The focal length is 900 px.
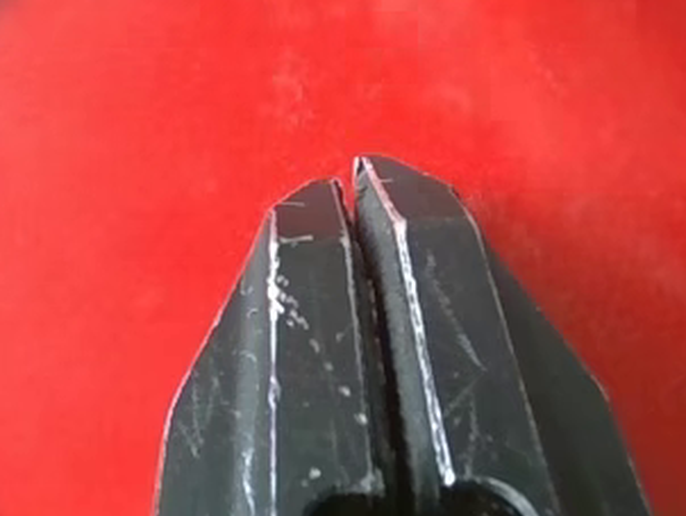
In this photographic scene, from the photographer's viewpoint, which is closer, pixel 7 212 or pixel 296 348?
pixel 296 348

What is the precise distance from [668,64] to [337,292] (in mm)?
88

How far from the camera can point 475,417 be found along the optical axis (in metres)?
0.063

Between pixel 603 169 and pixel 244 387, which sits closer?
pixel 244 387

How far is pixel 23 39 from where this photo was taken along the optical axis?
0.406ft

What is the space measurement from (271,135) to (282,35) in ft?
0.060

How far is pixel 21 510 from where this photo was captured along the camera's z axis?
0.095m

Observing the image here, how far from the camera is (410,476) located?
0.207 ft

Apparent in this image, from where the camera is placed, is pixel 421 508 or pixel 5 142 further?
pixel 5 142

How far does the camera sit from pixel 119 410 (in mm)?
101

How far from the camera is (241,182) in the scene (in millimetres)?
117

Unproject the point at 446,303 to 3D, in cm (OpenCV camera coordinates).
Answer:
(0.8, 0.3, 6.9)

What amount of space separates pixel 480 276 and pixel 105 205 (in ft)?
0.191

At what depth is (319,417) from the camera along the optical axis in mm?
62

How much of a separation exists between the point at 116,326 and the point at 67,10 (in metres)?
0.051

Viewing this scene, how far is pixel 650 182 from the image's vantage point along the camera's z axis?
0.126 m

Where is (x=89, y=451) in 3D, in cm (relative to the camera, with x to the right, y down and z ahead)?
(-2.8, 2.1, 9.9)

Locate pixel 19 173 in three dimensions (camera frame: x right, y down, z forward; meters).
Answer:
(-0.042, -0.011, 0.114)

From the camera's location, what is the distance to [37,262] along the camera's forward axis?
0.356ft

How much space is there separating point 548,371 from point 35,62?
0.088m
